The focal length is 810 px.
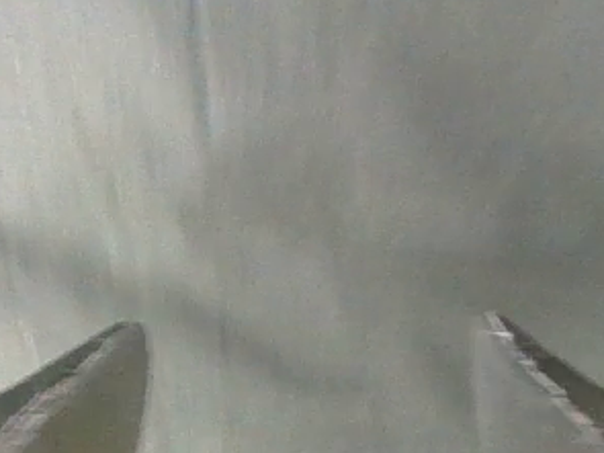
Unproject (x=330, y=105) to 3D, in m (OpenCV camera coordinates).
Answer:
(0.008, -0.031, 0.209)

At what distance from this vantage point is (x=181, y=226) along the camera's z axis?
237 millimetres

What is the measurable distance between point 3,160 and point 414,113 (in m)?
0.134

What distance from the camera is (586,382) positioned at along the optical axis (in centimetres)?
10.7

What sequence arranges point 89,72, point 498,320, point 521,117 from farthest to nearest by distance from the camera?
point 89,72
point 521,117
point 498,320

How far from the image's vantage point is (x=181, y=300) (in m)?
0.244

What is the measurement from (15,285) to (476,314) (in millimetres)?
151

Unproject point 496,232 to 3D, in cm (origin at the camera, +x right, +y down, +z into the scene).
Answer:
(4.9, 0.2, 20.1)

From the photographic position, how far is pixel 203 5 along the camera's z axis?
216 millimetres

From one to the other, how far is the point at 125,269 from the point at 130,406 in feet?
0.383

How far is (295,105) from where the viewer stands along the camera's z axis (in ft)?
0.698

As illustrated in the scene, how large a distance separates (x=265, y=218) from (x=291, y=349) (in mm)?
39

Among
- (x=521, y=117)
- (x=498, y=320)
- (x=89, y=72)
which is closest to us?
(x=498, y=320)

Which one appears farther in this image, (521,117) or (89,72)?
(89,72)

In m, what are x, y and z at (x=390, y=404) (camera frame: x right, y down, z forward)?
(0.025, 0.050, 0.225)

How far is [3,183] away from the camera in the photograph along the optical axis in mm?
259

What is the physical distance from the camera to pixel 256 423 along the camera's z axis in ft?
0.802

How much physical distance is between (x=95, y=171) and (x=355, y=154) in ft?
0.270

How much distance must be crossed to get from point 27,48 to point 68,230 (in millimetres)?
56

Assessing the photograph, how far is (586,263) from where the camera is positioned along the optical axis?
0.636ft

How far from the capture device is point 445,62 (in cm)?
19.5

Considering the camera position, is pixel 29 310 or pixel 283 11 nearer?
pixel 283 11
